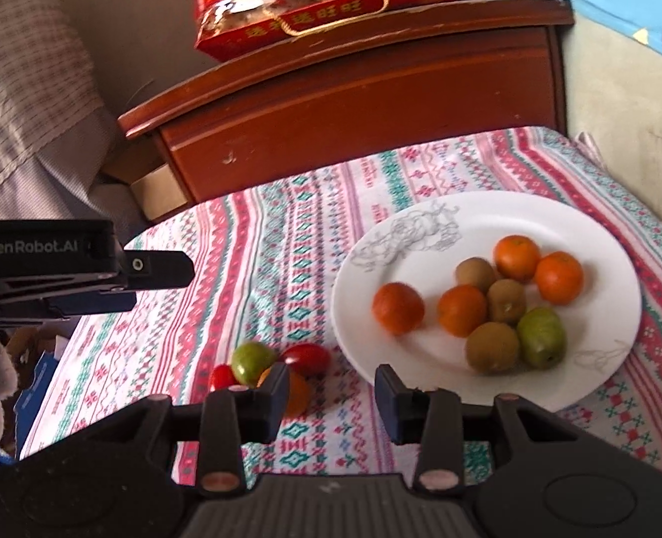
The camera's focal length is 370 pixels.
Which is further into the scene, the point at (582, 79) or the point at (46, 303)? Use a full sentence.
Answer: Between the point at (582, 79) and the point at (46, 303), the one lying at greater depth is the point at (582, 79).
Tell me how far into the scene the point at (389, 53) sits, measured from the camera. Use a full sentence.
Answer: The distance from the camera to the point at (389, 53) is 31.0 cm.
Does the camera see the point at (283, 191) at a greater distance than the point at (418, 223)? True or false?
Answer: true
